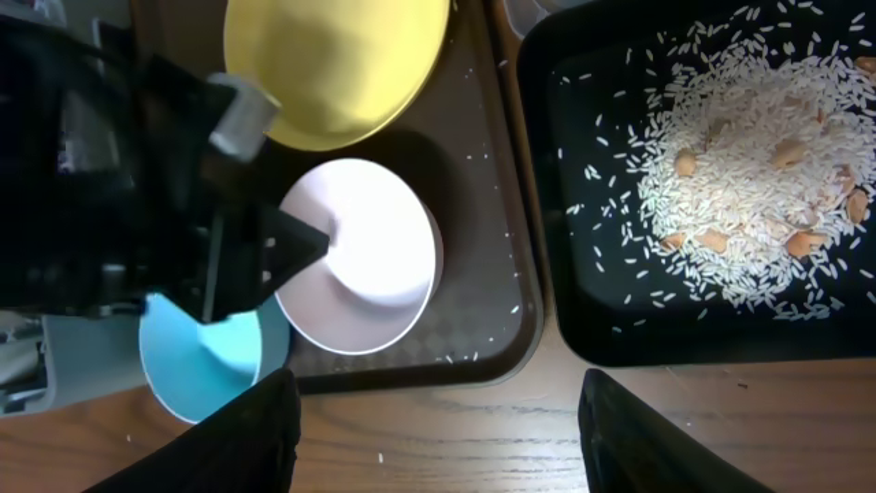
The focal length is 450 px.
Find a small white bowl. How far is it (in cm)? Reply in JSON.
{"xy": [353, 300], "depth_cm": 31.7}
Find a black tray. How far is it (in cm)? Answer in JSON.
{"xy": [576, 45], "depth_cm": 25.3}
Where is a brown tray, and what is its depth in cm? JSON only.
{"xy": [445, 145], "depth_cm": 29.3}
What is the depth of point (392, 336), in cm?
27.2
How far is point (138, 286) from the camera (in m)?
0.21
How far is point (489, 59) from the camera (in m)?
0.28
